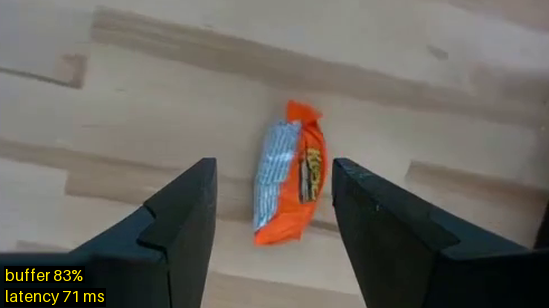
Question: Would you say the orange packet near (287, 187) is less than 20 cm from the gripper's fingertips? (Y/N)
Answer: Y

